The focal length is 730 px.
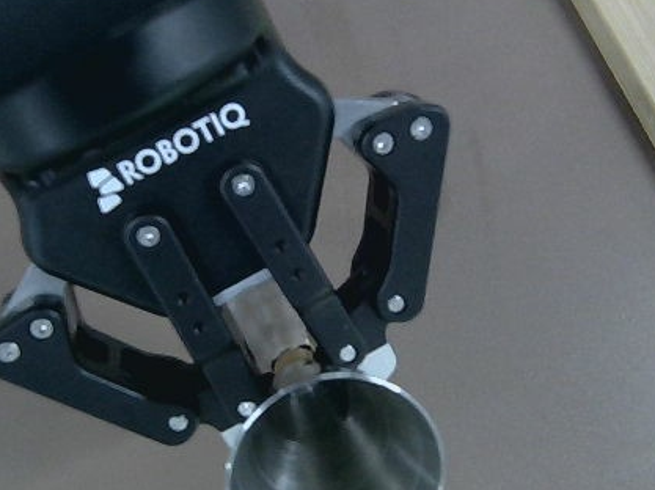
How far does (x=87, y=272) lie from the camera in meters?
0.165

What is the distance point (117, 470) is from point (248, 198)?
24.0 cm

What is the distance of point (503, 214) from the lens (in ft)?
1.296

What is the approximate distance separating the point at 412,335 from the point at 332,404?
0.657ft

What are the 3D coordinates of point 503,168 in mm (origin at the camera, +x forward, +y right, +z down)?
(401, 96, -41)

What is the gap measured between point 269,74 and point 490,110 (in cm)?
27.7

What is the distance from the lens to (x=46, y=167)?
151 millimetres

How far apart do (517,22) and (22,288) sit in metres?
0.339

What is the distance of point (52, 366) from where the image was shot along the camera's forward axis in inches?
6.67

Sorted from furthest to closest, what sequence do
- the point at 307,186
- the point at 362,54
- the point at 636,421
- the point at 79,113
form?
the point at 362,54 → the point at 636,421 → the point at 307,186 → the point at 79,113

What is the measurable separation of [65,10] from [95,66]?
6.4 cm

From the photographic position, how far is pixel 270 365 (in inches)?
8.08

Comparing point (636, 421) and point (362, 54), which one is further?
point (362, 54)

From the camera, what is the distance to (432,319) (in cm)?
37.9

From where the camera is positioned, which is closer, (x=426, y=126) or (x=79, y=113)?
(x=79, y=113)

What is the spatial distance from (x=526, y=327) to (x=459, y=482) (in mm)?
87

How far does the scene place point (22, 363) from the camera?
0.550 feet

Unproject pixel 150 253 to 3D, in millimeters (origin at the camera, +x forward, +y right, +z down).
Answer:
(161, -40, 2)

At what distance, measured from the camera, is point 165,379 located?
19.0 cm

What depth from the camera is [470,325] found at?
14.92 inches

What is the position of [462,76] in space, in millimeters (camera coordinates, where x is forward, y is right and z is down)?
(414, 75, -94)

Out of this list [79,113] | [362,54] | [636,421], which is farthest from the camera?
[362,54]

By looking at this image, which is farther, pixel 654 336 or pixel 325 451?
pixel 654 336
